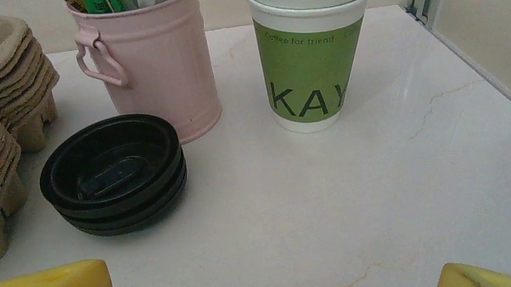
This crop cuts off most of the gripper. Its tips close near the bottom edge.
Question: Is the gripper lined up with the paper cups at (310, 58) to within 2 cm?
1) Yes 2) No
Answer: 2

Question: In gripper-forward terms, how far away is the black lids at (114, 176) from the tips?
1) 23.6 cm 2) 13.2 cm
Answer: 2

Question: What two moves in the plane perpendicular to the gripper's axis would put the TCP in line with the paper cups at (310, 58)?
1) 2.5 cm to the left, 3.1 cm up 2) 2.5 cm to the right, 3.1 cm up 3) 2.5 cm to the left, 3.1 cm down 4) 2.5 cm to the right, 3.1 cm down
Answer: 2

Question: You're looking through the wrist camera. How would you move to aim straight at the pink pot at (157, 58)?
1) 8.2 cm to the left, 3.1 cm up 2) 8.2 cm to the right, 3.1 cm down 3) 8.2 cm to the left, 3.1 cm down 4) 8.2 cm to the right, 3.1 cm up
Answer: 1

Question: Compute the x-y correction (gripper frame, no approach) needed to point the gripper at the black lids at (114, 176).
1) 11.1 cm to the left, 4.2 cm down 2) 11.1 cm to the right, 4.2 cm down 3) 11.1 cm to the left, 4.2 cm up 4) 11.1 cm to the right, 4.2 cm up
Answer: 1

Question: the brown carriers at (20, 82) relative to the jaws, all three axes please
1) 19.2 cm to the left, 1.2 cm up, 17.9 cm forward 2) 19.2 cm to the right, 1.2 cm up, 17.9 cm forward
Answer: 1

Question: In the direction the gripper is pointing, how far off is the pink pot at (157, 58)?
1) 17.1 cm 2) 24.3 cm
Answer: 1

